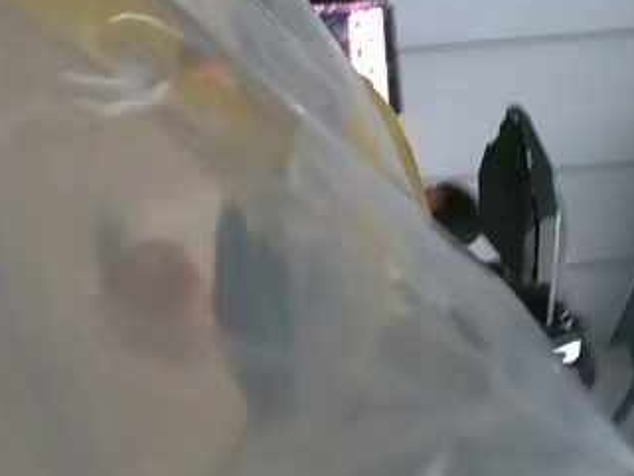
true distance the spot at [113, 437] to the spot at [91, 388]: 0.9 centimetres
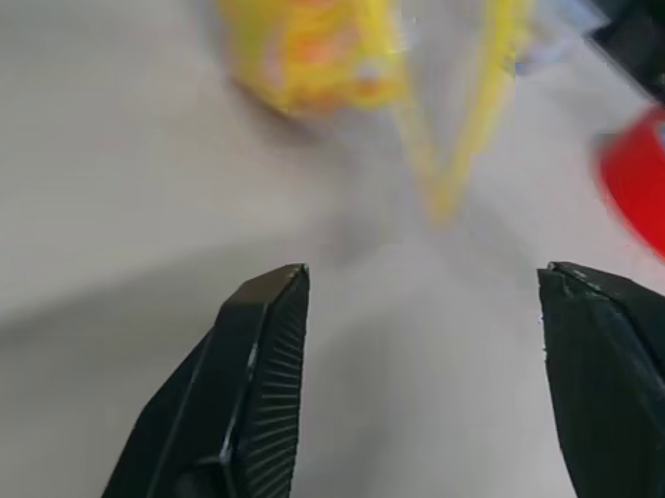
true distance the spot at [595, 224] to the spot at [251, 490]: 30.6 centimetres
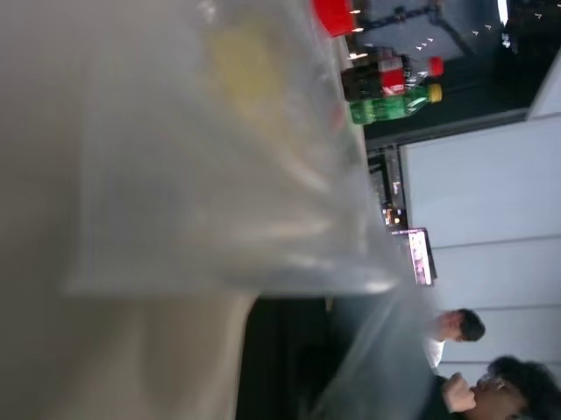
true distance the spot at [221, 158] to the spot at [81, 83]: 5.8 centimetres
